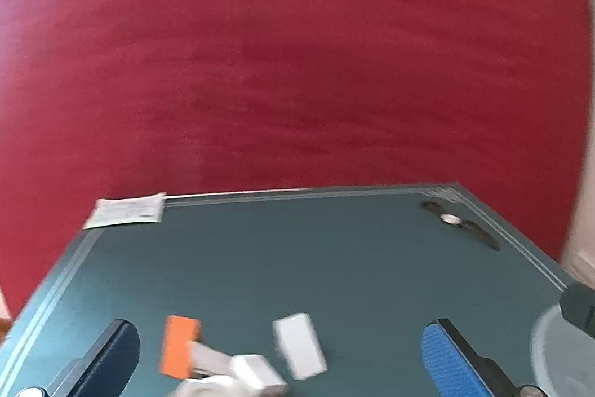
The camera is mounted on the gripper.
Quick check: width of the white block at (300, 346)? Tell me briefly.
Something like 0.038 m.
Which is the far one, the orange block at (180, 346) or the teal table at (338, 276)? Tell me briefly.
That's the teal table.
